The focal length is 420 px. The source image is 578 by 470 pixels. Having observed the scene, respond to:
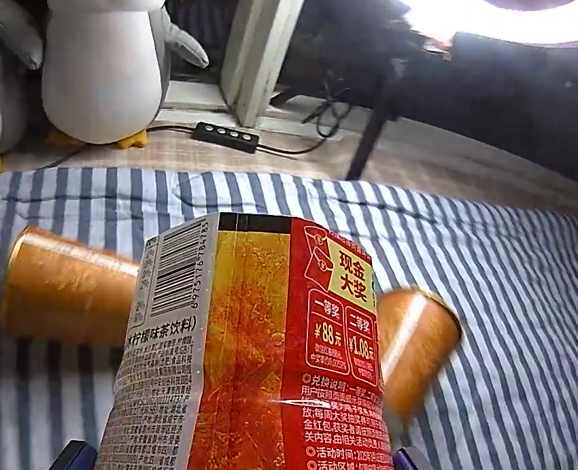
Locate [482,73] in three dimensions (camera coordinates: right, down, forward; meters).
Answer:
(0.290, -0.256, 0.552)

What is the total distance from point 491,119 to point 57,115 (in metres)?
0.623

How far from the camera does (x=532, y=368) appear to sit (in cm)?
36.1

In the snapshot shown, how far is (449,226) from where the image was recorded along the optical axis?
45.6 centimetres

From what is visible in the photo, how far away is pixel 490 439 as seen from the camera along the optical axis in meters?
0.296

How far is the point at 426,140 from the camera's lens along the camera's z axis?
0.591m

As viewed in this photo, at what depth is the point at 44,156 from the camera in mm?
360

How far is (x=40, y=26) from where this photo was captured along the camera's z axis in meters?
0.298

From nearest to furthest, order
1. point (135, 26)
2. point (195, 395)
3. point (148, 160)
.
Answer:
point (195, 395) → point (135, 26) → point (148, 160)

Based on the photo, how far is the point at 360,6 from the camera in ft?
1.382

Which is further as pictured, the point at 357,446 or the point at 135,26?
the point at 135,26

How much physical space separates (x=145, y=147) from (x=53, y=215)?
13.5 centimetres

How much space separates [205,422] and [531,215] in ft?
1.930

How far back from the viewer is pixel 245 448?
0.243 ft

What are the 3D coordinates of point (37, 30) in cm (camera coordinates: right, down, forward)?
(-21.0, -19.7, 29.3)

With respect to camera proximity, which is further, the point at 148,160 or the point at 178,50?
the point at 148,160

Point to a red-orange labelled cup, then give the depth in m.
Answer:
(243, 411), 0.079 m

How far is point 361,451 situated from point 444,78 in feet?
1.934
